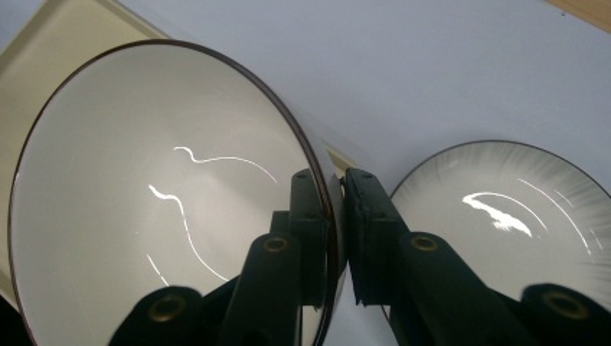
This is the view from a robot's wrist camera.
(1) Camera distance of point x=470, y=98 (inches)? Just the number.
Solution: 10.7
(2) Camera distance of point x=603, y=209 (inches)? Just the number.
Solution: 8.7
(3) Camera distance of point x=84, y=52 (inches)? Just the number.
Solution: 12.3
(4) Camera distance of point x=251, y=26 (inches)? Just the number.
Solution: 11.9
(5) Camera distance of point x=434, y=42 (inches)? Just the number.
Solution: 11.2
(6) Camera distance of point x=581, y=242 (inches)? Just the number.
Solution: 8.8
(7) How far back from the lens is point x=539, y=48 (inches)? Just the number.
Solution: 10.8
